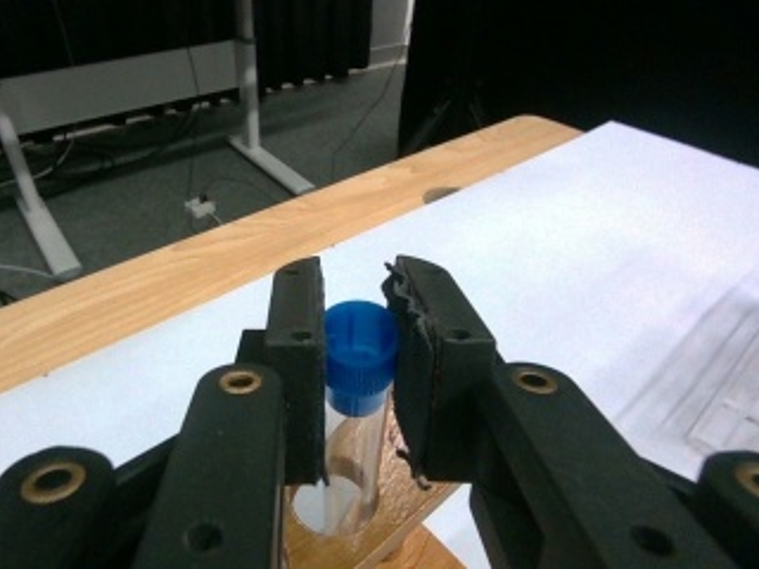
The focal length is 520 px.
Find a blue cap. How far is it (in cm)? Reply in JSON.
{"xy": [361, 335], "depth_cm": 8.9}
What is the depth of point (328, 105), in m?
2.234
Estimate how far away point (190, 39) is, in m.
1.841
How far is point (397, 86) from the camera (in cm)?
244.0
